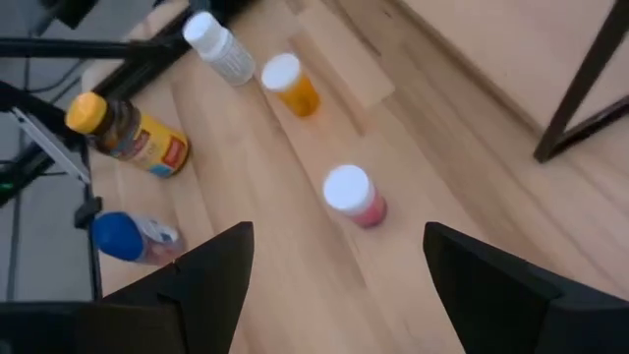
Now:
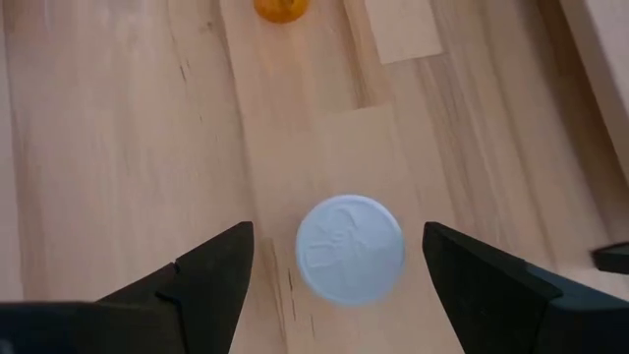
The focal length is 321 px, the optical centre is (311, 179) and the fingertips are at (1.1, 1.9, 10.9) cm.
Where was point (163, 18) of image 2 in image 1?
[254, 138]
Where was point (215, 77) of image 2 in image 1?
[286, 155]
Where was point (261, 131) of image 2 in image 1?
[316, 171]
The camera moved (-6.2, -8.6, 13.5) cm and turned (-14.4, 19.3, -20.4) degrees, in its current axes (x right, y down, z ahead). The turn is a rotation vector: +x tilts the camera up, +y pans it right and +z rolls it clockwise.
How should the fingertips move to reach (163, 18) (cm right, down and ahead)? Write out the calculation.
Match in image 1: (254, 138)
Lens distortion: small, but the point shifts too little to triangulate reliably
Depth ~ 20.8 cm
Right of the camera ~ -9.7 cm
Down from the camera ~ -10.6 cm
Offset = (right, down, depth) - fingertips = (-9.7, -10.6, 20.8) - (1.1, 1.9, 10.9) = (-10.8, -12.5, 9.9) cm
Would closing now pinch that exact spot? no
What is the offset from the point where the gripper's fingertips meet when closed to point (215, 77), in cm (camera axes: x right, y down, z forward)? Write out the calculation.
Match in image 1: (286, 155)
Lens distortion: small
Without the rotation = (286, 155) rotated by (14.4, -19.3, 20.4) degrees = (194, 36)
Parallax in y = 36 - 77 = -41 px
Pixels from centre = 36 - 179 = -143 px
Depth = (focal length * move down - pixels from centre * move ahead) / parallax = (321 * (-8.6) - (-143) * 13.5) / (-41) = (-2760.6 - (-1930.5)) / (-41) = -830.1 / (-41) = 20.2 cm
Right of the camera = (x - centre x) * depth / focal length = (215 - 311) * 20.2 / 321 = -6.0 cm
Down from the camera = (y - centre y) * depth / focal length = (77 - 179) * 20.2 / 321 = -6.4 cm
Offset = (right, down, depth) - fingertips = (-6.0, -6.4, 20.2) - (1.1, 1.9, 10.9) = (-7.1, -8.3, 9.3) cm
Would closing now pinch that exact spot? no
